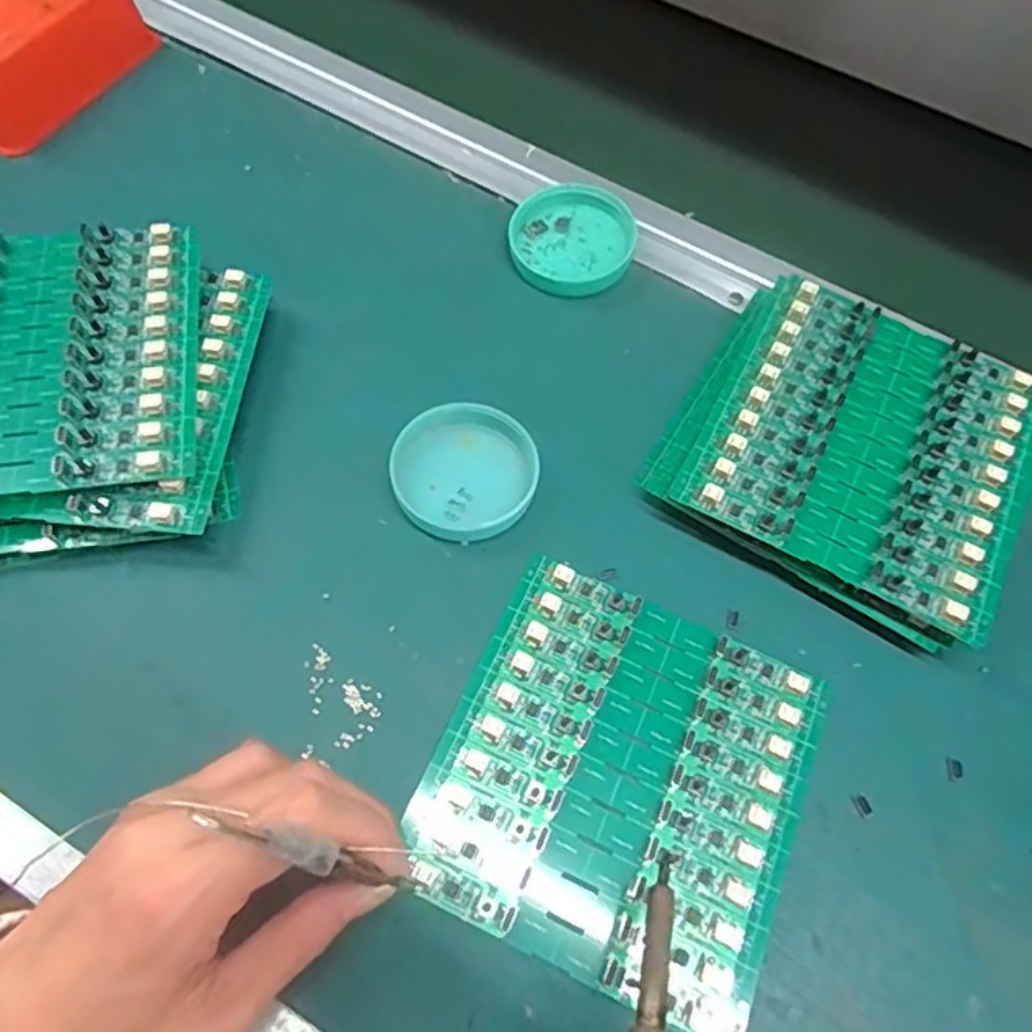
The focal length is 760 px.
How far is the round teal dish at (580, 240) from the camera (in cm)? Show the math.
Opposite edges: (506, 236), (637, 236)
Physical size ≈ 7.0 cm
Size in pixels = 637 − 506 = 131 px
Distance from the camera = focal length × physical size / size in pixels = 760 × 7.0 / 131 = 40.6 cm
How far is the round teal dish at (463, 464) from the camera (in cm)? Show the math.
Opposite edges: (388, 472), (539, 472)
Physical size ≈ 6.8 cm
Size in pixels = 539 − 388 = 151 px
Distance from the camera = focal length × physical size / size in pixels = 760 × 6.8 / 151 = 34.2 cm
